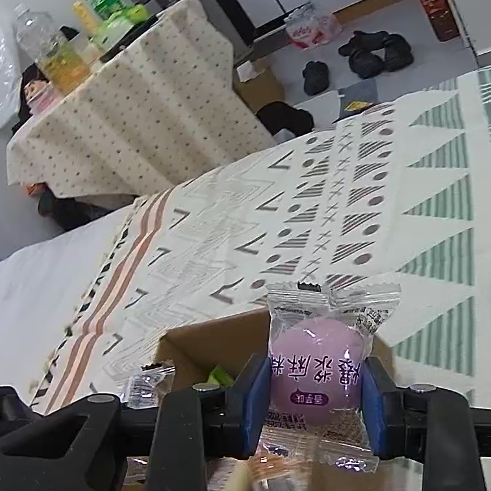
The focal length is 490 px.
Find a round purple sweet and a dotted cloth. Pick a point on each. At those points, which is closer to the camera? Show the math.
Round purple sweet: at (315, 359), depth: about 12.7 cm
Dotted cloth: at (160, 115), depth: about 93.0 cm
Comparison: 12.7 < 93.0
Closer to the camera: round purple sweet
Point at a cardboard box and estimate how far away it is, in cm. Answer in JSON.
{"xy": [264, 89], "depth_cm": 207.2}
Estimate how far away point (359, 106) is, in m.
1.722
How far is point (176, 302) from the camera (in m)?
0.569
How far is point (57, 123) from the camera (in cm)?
84.6
